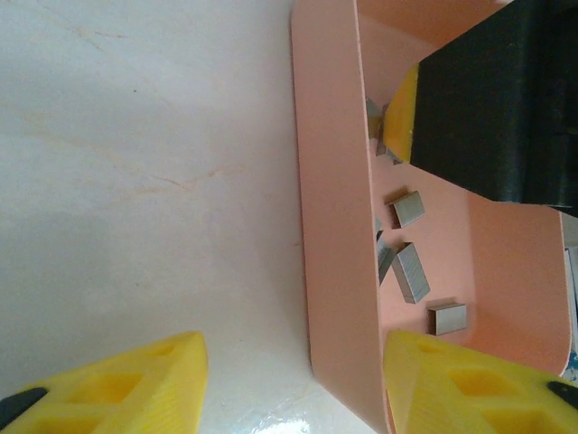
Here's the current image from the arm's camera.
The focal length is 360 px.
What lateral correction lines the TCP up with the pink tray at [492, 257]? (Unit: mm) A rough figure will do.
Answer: right by 108 mm
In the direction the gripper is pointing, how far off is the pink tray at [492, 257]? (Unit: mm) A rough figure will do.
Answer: 94 mm
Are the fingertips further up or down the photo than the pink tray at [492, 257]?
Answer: down
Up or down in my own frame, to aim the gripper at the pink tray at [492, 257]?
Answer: down
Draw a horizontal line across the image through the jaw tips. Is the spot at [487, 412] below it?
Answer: yes
